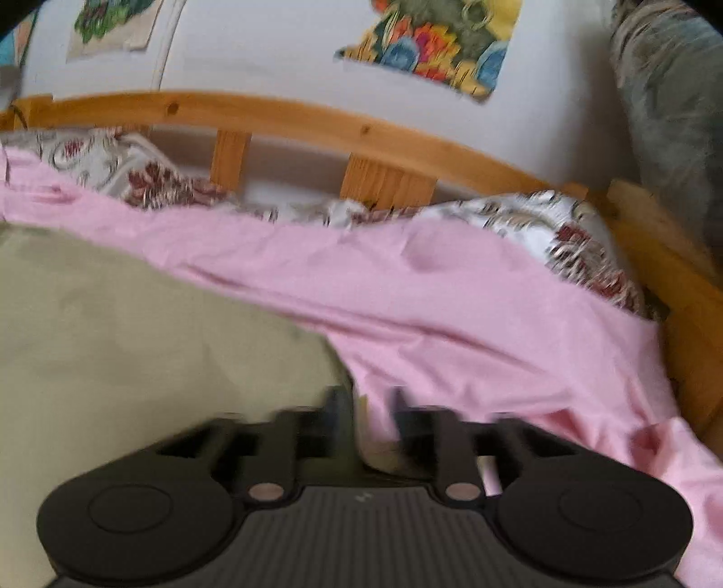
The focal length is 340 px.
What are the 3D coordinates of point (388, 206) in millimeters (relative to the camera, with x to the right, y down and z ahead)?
(28, -143, 426)

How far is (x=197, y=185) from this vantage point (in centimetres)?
38.6

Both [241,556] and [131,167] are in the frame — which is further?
[131,167]

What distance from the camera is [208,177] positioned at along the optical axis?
0.427m

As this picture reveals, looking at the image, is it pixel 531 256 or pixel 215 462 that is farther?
pixel 531 256

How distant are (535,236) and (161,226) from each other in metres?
0.394

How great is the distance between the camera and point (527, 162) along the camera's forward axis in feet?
1.454

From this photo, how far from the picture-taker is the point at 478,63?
0.374 m

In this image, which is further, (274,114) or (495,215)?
(274,114)

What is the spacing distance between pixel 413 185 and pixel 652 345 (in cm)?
34.0

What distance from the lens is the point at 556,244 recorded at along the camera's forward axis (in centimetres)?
27.4

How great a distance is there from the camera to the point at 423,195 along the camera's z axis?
0.416m

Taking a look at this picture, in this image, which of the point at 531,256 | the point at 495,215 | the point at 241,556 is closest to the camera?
the point at 241,556

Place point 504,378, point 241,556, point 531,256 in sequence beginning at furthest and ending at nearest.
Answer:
point 531,256, point 504,378, point 241,556

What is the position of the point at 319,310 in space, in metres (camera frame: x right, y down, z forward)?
(-0.032, -0.003, 0.224)

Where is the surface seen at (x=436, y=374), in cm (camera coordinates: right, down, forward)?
(4.3, 3.7, 20.3)

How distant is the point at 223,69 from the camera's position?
384 millimetres

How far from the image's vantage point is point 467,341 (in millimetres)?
211

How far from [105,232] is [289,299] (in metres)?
0.253

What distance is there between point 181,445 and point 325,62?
512 mm

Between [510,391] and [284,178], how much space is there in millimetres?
401

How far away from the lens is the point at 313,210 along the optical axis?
392 millimetres

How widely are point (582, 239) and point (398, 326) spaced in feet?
0.698
